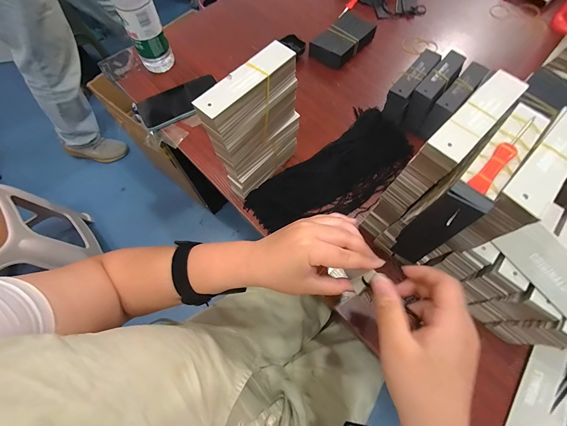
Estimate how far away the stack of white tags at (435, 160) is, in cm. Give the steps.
Edge pixels: (511, 74), (374, 239)
Real size ≈ 27.0 cm
Size in pixels = √((511 − 374)² + (239 − 74)²) = 214 px
Focal length ≈ 270 px
Distance from the camera = focal length × real size / size in pixels = 270 × 27.0 / 214 = 34.1 cm
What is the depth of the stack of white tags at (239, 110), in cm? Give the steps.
Edge pixels: (202, 125), (296, 54)
Real size ≈ 16.2 cm
Size in pixels = √((296 − 202)² + (125 − 54)²) = 118 px
Distance from the camera = focal length × real size / size in pixels = 270 × 16.2 / 118 = 37.1 cm
